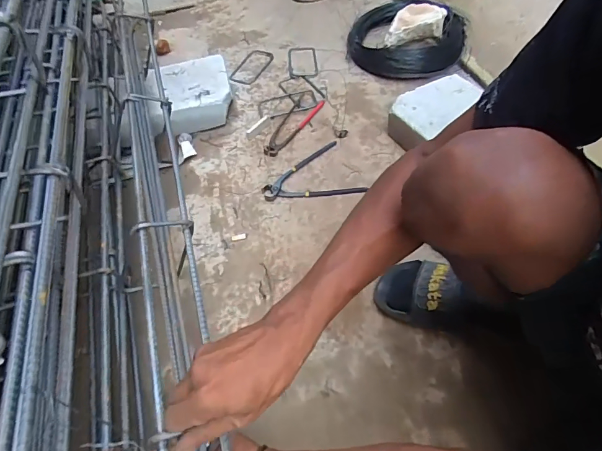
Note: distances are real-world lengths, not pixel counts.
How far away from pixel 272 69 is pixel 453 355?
0.838 meters

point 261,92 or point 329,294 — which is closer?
point 329,294

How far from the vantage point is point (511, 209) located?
24.7cm

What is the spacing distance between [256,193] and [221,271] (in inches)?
7.31

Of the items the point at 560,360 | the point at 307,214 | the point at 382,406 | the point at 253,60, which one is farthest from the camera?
the point at 253,60

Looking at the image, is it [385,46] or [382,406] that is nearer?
[382,406]

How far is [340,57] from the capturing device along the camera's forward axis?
3.413 ft

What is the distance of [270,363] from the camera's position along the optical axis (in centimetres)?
32.7

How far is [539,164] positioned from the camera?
0.245 m

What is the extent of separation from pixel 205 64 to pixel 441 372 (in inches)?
33.54

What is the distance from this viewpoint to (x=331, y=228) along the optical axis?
29.42 inches

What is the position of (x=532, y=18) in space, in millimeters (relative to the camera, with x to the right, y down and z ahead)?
(635, -569, 1055)

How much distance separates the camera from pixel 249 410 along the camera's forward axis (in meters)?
0.322

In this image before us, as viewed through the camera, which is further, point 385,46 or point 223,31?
point 223,31

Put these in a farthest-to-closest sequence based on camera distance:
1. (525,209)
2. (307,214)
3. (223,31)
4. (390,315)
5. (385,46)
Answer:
(223,31) → (385,46) → (307,214) → (390,315) → (525,209)

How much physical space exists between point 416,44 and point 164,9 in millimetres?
860

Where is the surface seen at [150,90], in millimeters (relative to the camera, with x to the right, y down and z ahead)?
(-349, -316, 896)

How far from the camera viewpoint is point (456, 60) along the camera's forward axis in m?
0.980

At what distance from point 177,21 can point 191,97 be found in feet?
1.798

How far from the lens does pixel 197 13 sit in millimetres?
1267

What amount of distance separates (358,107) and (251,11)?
0.602m

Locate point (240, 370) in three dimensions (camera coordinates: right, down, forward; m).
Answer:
(-0.049, 0.117, 0.319)

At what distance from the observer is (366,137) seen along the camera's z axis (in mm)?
878
